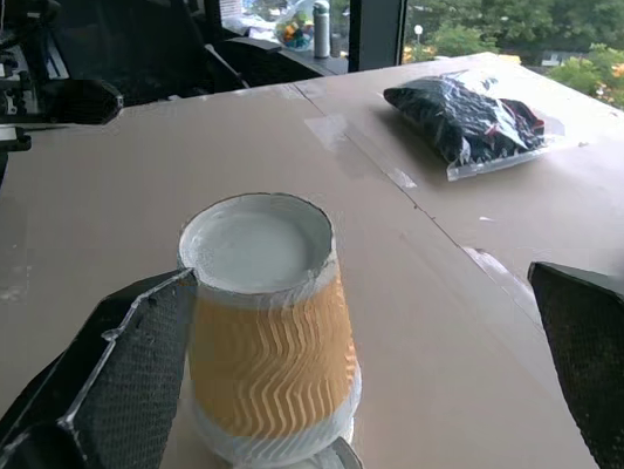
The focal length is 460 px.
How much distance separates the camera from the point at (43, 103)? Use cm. 28.3 cm from the camera.
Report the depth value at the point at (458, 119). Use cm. Somewhere near 48.5 cm.
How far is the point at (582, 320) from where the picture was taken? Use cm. Estimated at 8.0 cm.
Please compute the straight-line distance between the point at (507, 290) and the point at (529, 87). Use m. Best guess: 0.402 m.
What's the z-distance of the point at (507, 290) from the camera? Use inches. The camera is 14.2 in from the point at (507, 290).
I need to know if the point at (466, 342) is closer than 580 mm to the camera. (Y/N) Y
